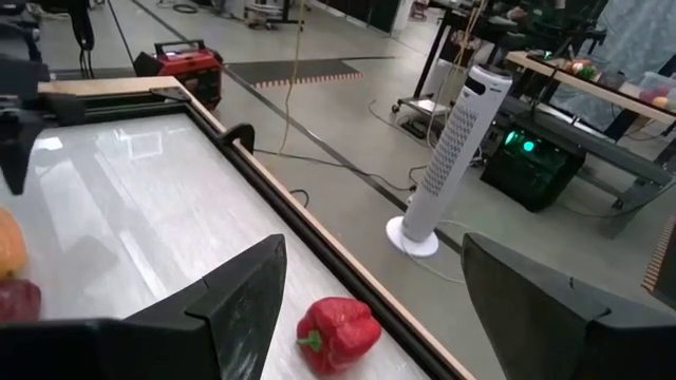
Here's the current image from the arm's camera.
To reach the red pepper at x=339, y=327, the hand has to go left.
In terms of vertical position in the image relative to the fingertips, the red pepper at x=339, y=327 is further down.
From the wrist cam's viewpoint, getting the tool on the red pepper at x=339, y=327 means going down.
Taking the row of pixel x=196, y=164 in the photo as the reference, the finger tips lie below it.
